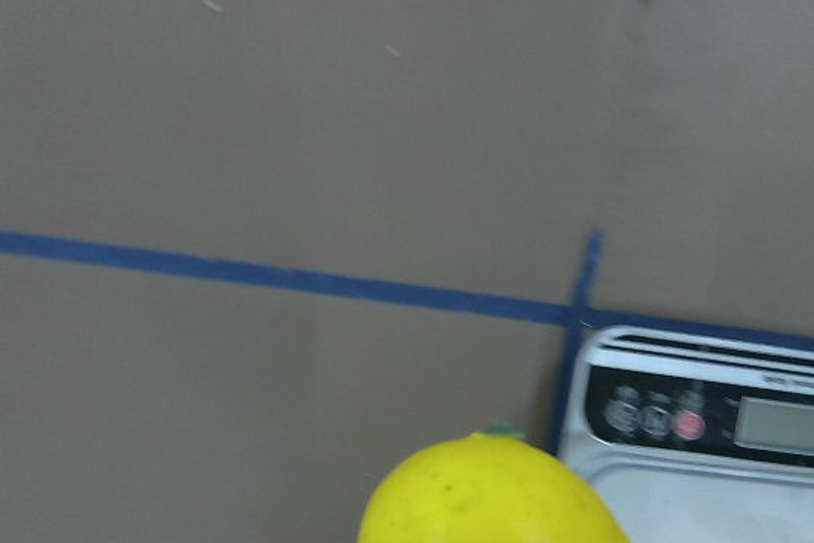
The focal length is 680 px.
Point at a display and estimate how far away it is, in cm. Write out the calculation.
Position in the image: (778, 425)
Opposite edges: (794, 451), (800, 405)
Apparent size = sqrt((800 - 794)**2 + (451 - 405)**2) = 46 px
True size ~ 2.0 cm
Distance = focal length * true size / apparent size = 680 * 2.0 / 46 = 29.6 cm
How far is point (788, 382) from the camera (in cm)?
29.4
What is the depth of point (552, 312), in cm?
30.3
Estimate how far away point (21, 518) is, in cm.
29.0
